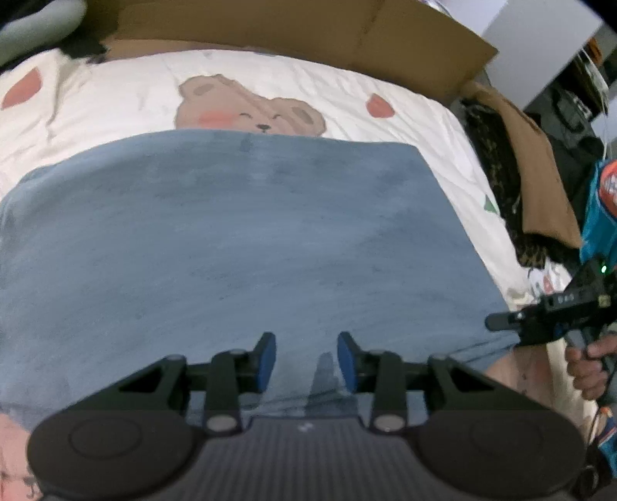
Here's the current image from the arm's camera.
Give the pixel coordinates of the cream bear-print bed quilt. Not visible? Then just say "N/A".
column 127, row 96
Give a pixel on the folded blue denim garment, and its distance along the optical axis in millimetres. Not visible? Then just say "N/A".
column 247, row 239, 219 millimeters
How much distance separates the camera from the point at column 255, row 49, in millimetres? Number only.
412
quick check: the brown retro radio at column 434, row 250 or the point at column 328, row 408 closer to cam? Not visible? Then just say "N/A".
N/A
